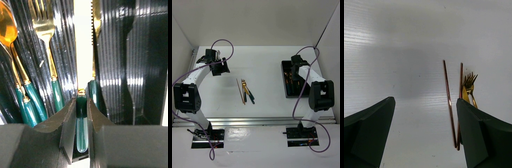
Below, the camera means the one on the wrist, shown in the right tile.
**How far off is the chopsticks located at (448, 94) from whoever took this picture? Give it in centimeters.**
About 29.1cm.

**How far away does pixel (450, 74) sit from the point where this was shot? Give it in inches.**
About 10.9in.

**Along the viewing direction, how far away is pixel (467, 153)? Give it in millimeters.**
About 106mm.

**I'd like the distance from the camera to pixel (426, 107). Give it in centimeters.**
About 28.6cm.

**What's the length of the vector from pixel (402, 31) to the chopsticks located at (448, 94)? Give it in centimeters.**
About 15.3cm.

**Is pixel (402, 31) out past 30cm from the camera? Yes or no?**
No.

